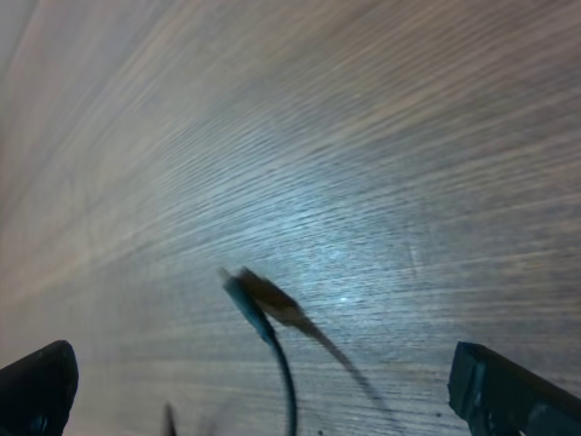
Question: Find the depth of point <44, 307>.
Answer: 40.8 cm.

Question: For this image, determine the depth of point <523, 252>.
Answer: 11.8 cm.

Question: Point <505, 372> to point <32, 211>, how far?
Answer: 52.3 cm.

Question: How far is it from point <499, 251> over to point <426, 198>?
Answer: 2.8 cm.

